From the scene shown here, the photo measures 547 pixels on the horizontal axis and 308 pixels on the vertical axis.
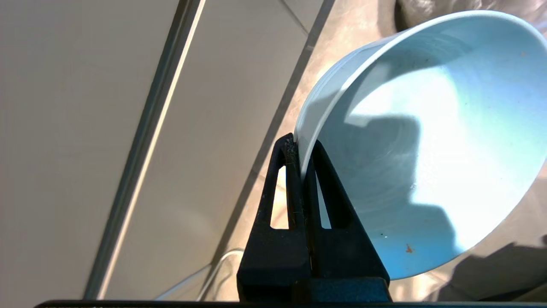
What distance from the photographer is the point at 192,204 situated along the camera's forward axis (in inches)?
19.97

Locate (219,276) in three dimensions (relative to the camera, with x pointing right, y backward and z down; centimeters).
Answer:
(-16.3, -83.8, 35.5)

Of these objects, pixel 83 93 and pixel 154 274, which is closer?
pixel 83 93

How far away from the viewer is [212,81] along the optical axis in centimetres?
39.7

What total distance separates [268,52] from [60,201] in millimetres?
373

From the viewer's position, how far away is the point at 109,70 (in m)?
0.268

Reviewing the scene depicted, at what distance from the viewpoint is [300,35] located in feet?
1.836

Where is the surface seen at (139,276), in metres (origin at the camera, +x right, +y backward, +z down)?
(-0.228, -0.472, 0.202)

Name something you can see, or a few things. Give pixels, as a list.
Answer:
- emptied glossy pale-blue round dish [427, 141]

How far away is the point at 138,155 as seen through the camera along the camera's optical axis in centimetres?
35.3

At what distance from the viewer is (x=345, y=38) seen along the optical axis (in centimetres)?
66.1

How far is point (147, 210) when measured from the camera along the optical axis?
40.6 centimetres

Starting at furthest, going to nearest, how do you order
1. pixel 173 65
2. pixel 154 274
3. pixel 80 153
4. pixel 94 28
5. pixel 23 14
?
pixel 154 274
pixel 173 65
pixel 80 153
pixel 94 28
pixel 23 14

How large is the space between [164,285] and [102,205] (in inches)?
11.56

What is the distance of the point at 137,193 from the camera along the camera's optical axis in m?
0.372

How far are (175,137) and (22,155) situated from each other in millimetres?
169

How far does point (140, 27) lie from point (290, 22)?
310 mm

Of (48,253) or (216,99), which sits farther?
(216,99)
